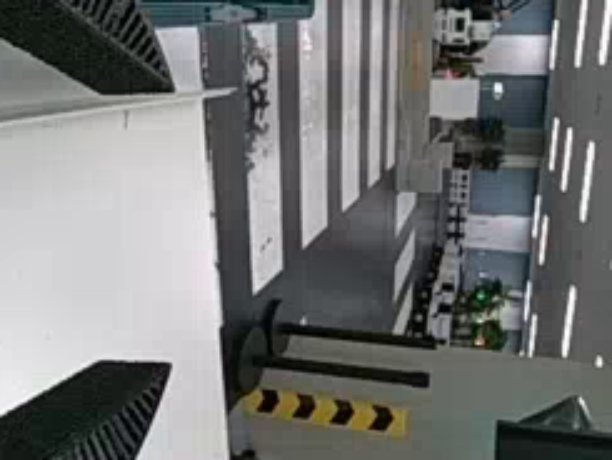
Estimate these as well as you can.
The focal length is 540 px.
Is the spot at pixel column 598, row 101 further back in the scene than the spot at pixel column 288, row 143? Yes
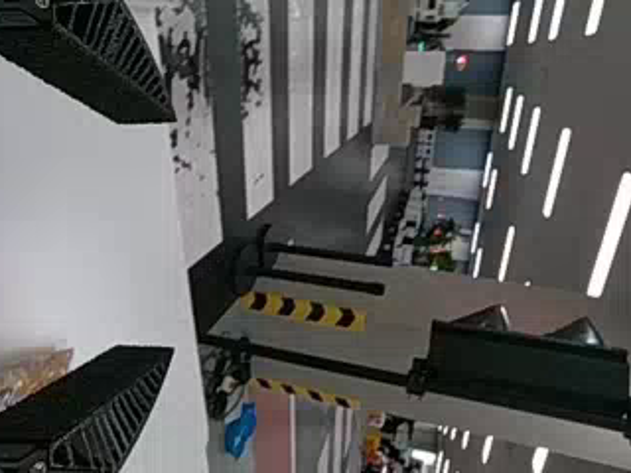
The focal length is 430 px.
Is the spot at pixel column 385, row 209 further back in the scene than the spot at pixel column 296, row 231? Yes
